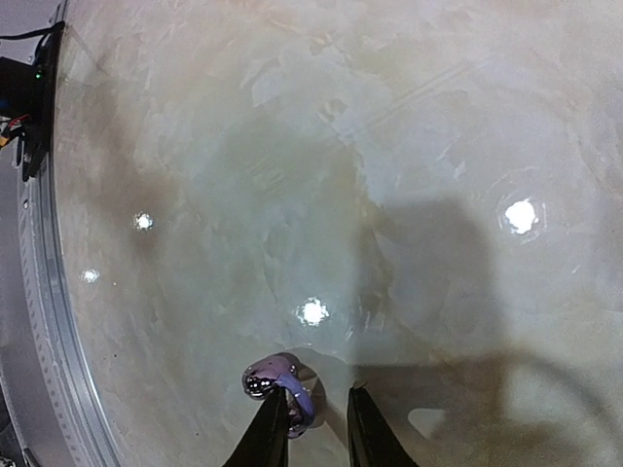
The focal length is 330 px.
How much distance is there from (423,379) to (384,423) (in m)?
0.02

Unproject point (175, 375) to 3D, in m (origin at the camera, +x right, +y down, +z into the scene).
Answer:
(-0.063, 0.066, 0.135)

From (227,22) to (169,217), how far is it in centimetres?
9.5

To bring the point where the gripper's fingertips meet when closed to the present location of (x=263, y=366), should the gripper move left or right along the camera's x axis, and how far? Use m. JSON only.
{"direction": "left", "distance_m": 0.018}

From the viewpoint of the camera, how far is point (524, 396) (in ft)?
0.24

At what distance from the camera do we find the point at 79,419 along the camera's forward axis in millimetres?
192

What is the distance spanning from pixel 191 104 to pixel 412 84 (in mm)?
97

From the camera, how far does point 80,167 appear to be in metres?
0.19

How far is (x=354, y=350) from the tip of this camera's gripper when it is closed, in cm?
2.1

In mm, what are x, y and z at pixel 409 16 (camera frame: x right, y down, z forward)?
(33, -73, 93)

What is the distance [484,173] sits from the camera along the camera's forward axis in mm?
83

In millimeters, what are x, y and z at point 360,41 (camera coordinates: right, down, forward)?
(17, -66, 101)

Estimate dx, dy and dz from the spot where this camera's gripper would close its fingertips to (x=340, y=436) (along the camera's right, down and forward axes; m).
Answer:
(0.008, 0.016, 0.005)

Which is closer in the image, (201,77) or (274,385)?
(274,385)

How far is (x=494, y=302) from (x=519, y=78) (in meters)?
0.07

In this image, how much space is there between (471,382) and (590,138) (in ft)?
0.26

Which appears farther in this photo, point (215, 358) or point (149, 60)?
point (149, 60)

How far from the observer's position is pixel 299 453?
0.342 ft

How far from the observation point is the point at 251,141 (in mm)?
119

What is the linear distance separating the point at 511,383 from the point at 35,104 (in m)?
0.41

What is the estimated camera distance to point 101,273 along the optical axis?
16.7 centimetres

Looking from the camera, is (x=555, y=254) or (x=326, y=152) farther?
(x=326, y=152)

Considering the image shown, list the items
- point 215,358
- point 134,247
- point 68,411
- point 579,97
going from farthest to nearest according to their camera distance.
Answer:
1. point 68,411
2. point 134,247
3. point 215,358
4. point 579,97

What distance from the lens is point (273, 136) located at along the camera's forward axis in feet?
0.38

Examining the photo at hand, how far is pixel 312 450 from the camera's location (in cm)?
10.2

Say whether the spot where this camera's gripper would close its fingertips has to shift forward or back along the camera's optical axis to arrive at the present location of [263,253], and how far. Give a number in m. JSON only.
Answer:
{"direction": "forward", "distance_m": 0.021}

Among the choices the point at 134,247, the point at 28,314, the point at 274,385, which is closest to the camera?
the point at 274,385
